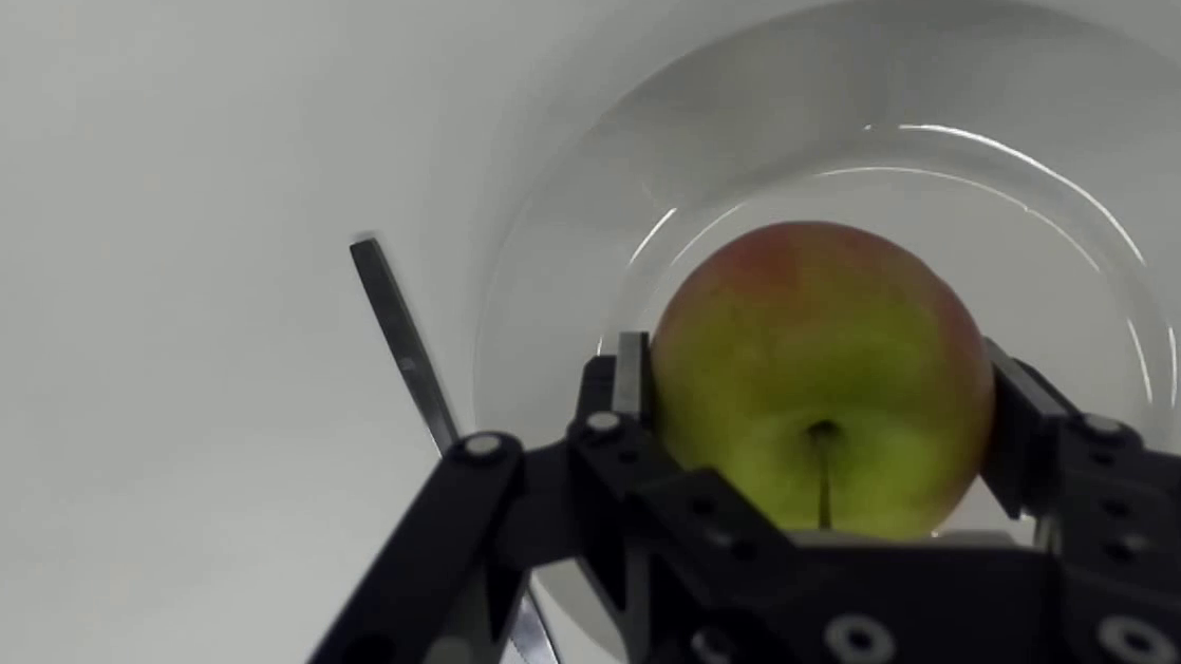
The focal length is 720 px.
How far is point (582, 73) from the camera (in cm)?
23.1
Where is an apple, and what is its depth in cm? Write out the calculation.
Pixel: (820, 356)
Edges: (682, 286), (976, 473)
Size in the image = √((976 - 682)² + (473 - 286)²) = 348 px
Actual size ≈ 6.7 cm
Depth = focal length × actual size / size in the image = 720 × 6.7 / 348 = 13.9 cm
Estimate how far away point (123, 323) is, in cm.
28.5
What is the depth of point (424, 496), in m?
0.10
